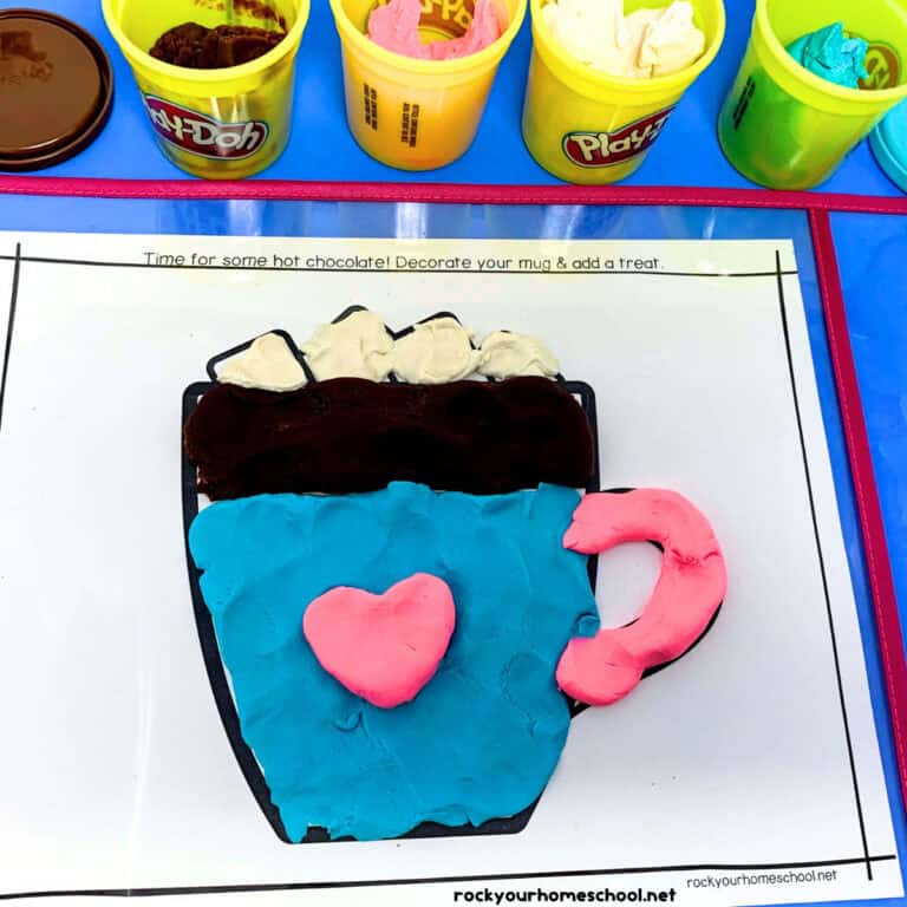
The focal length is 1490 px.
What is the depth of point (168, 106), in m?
0.48
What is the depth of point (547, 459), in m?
0.48
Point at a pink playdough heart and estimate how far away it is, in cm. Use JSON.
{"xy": [383, 637], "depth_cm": 45.8}
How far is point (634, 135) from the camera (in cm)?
50.1
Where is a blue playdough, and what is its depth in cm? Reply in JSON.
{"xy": [472, 685], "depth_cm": 46.8}
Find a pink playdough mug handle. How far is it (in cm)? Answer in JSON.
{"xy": [667, 601], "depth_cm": 48.0}
